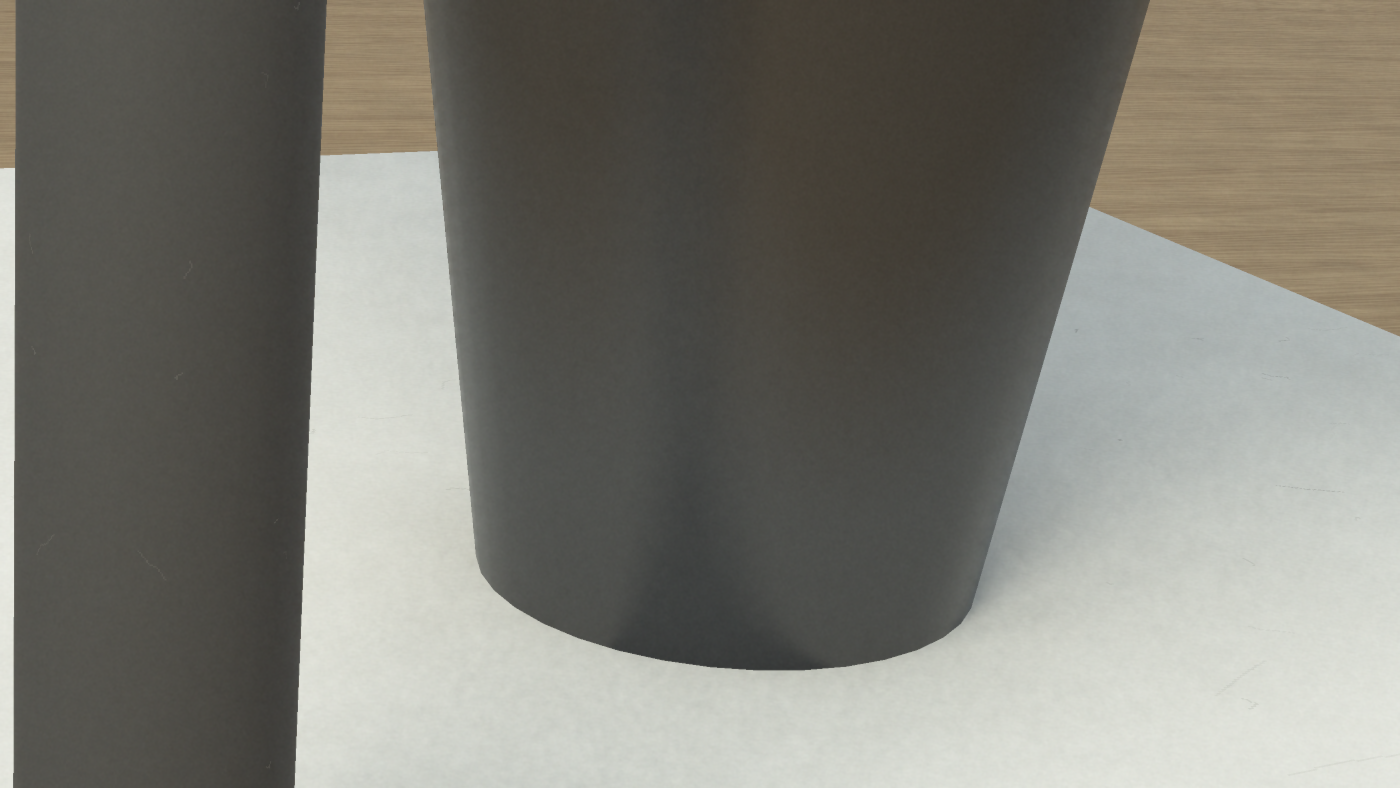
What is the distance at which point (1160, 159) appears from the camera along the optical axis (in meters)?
1.877

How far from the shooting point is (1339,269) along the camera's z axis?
1616mm

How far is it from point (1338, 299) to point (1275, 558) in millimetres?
1278

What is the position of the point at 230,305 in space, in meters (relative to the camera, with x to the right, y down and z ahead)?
(-0.029, -0.005, 0.159)

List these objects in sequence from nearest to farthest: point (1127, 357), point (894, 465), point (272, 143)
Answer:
point (272, 143) → point (894, 465) → point (1127, 357)

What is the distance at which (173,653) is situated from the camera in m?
0.164

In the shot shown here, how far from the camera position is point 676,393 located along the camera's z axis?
9.95 inches

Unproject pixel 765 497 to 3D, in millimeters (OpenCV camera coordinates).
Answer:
(6, 10, 257)

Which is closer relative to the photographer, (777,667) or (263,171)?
(263,171)

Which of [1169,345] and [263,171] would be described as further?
[1169,345]

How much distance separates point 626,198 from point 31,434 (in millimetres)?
92

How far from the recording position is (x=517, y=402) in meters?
0.264

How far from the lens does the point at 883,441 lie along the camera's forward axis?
0.257m

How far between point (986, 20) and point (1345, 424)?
0.144m

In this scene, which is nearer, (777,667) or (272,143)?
(272,143)

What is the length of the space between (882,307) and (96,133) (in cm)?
11.0

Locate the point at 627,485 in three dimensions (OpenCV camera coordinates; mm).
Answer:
(-7, 9, 259)

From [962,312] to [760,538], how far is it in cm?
3.0

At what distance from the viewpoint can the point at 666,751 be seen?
0.809ft

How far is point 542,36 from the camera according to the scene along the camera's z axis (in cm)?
24.4

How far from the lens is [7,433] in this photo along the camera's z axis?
31.3 centimetres

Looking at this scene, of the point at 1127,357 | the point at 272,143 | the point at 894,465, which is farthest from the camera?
the point at 1127,357

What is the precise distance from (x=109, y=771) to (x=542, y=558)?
10.5cm
